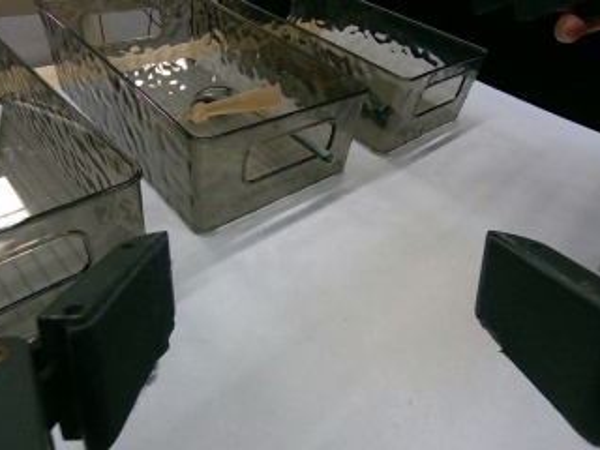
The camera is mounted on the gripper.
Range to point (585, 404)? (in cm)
7.0 centimetres

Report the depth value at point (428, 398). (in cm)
21.5 centimetres

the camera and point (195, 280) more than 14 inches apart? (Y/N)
N

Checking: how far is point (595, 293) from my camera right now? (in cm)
7.0 centimetres

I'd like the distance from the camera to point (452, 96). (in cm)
41.8 centimetres

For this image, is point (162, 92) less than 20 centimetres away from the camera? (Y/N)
N

